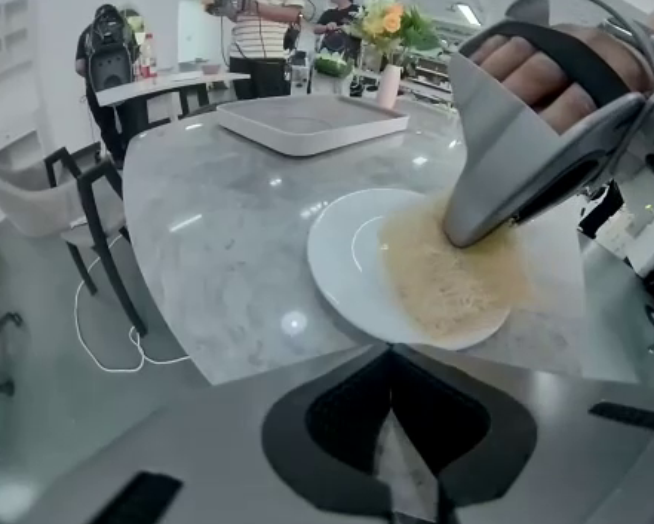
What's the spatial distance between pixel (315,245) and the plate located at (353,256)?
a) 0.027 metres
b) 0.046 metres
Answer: a) 0.027 metres
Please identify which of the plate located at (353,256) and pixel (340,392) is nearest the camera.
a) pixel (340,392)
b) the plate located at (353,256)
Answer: a) pixel (340,392)
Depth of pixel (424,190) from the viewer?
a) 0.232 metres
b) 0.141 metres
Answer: a) 0.232 metres
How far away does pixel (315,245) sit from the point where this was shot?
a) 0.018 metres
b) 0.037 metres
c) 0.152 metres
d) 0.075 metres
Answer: c) 0.152 metres
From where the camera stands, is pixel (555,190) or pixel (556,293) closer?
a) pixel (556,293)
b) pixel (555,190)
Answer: b) pixel (555,190)
